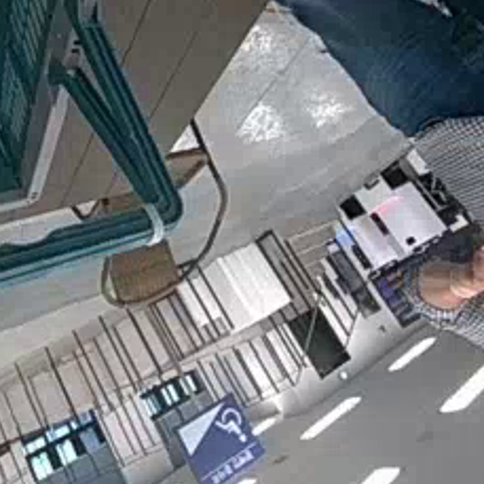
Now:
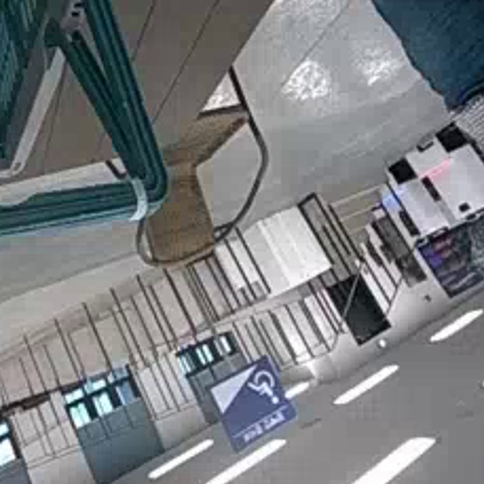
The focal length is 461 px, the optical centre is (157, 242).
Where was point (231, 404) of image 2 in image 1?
[199, 445]
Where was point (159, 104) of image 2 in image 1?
hidden
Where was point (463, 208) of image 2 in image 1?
[410, 241]
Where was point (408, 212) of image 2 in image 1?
[360, 246]
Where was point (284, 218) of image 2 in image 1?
[243, 254]
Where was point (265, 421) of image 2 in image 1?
[233, 461]
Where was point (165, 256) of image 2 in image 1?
[129, 296]
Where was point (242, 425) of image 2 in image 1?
[210, 466]
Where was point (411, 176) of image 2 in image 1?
[360, 212]
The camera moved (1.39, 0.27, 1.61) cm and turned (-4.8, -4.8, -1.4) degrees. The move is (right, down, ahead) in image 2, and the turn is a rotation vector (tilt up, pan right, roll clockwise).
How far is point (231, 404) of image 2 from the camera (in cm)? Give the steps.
Same point in image 1: (199, 445)
Lens distortion: small
With the camera's turn undone = (199, 445) rotated by (4.8, 4.8, 1.4) degrees = (232, 404)
Disparity in x = 232 − 231 = 1 px, too small to triangulate
Depth by eye ≈ 367.1 cm
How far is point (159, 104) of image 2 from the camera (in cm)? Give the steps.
Same point in image 1: hidden, so can't triangulate
Depth by eye ≈ 65.4 cm
